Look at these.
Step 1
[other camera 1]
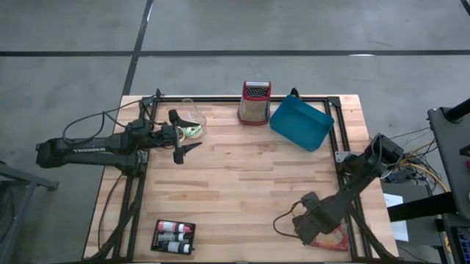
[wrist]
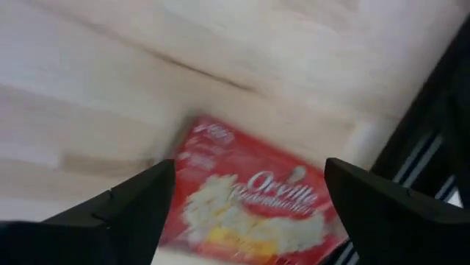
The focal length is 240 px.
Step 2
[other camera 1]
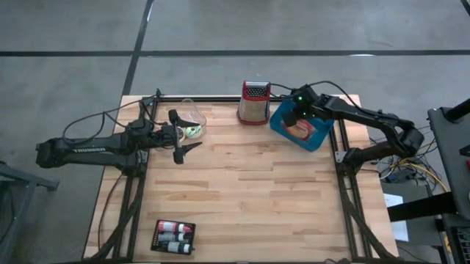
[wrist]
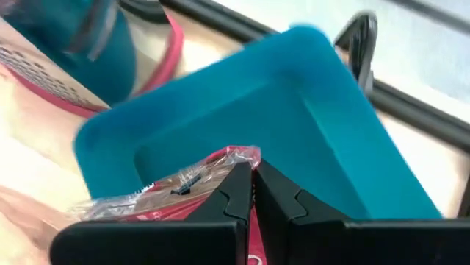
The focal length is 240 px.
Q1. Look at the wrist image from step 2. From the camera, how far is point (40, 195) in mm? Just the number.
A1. 211

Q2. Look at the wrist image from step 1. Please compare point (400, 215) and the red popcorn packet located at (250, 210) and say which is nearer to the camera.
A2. point (400, 215)

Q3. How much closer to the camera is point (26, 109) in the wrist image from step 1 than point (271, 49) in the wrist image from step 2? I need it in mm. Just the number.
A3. 56

